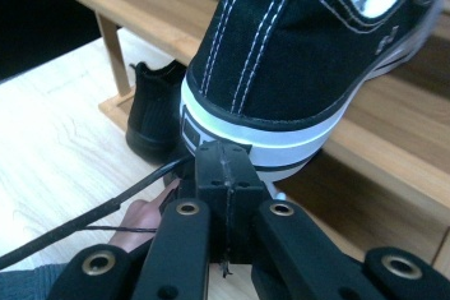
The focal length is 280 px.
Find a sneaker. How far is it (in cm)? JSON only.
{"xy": [287, 58], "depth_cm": 11.7}
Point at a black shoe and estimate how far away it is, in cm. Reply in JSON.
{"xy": [152, 135], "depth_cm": 32.5}
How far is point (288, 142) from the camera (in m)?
0.136
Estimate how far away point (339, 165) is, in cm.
36.2
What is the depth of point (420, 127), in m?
0.159
